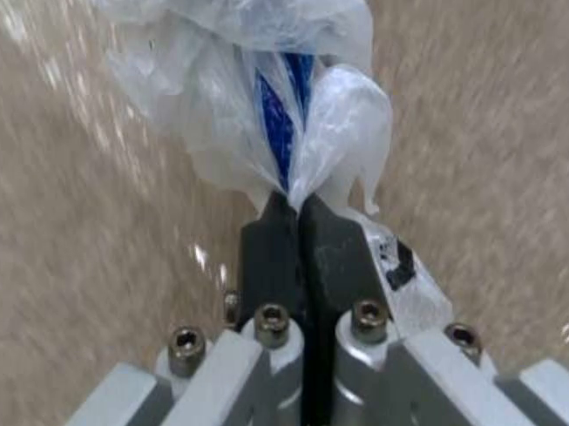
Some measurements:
Now find how far the crumpled plastic wad @ <237, 48> is from the surface at <498, 142>.
Answer: Around 12.6 cm.
Now find how far the surface at <486, 289> is from the surface at <287, 152>.
Answer: Around 9.9 cm.
Now find how far the surface at <454, 395> is from the surface at <340, 98>.
Answer: Around 7.5 cm.
Now find how far the surface at <388, 82> is from the surface at <377, 189>.
Answer: Around 3.8 cm.
